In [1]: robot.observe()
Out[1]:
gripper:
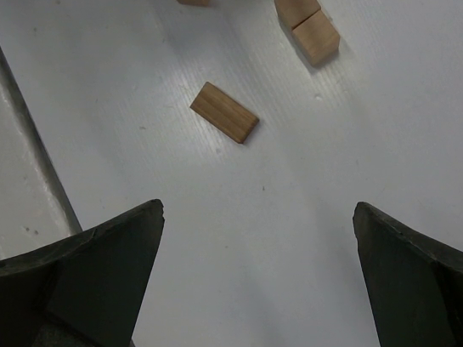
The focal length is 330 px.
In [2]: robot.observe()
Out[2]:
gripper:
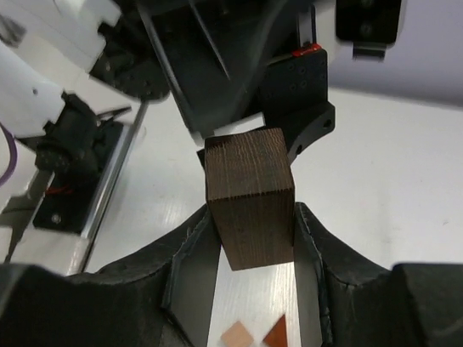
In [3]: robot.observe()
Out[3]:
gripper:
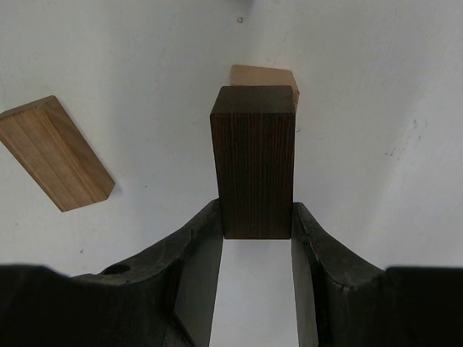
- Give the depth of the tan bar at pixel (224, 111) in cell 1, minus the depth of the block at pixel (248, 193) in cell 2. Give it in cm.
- 19.7 cm
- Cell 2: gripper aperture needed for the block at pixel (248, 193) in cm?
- 2.9 cm
